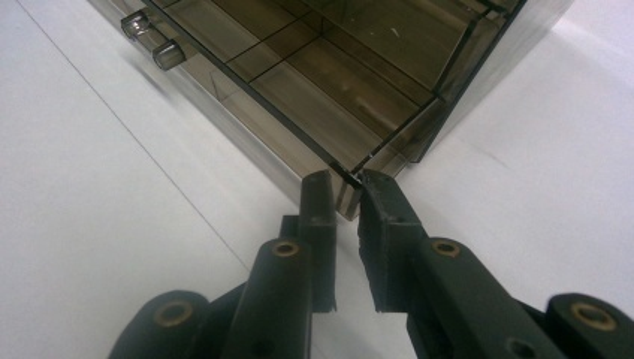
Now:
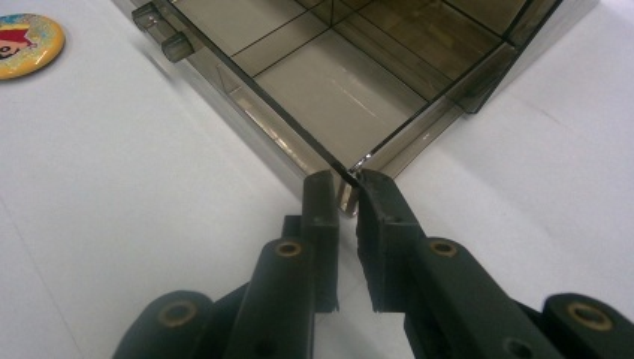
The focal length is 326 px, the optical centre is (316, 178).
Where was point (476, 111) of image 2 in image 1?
[418, 160]
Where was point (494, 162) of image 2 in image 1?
[437, 214]
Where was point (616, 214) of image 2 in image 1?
[563, 267]
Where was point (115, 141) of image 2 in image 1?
[24, 210]
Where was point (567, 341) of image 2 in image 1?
on the gripper
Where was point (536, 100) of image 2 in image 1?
[483, 142]
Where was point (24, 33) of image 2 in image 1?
out of view
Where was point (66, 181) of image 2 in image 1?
out of view
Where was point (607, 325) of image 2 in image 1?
on the gripper
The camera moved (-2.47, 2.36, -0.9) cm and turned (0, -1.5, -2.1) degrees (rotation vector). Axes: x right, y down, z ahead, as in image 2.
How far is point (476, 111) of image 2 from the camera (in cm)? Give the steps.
In image 1: (418, 160)
Lens distortion: small
With the camera's turn undone = (418, 160) rotated by (0, 1.5, 2.1) degrees = (428, 164)
Shift in y = 164 - 111 = 53 px
Pixels from centre = 164 - 178 = -14 px
Depth = (focal length · move down - pixels from centre · move ahead) / shift = (326 · 2.36 - (-14) · (-0.9)) / 53 = (769.36 - 12.6) / 53 = 756.76 / 53 = 14.3 cm
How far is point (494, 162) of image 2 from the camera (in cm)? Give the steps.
In image 1: (437, 214)
Lens distortion: small
With the camera's turn undone = (437, 214) rotated by (0, 1.5, 2.1) degrees = (445, 219)
Shift in y = 219 - 162 = 57 px
Pixels from centre = 219 - 178 = 41 px
Depth = (focal length · move down - pixels from centre · move ahead) / shift = (326 · 2.36 - 41 · (-0.9)) / 57 = (769.36 - (-36.9)) / 57 = 806.26 / 57 = 14.1 cm
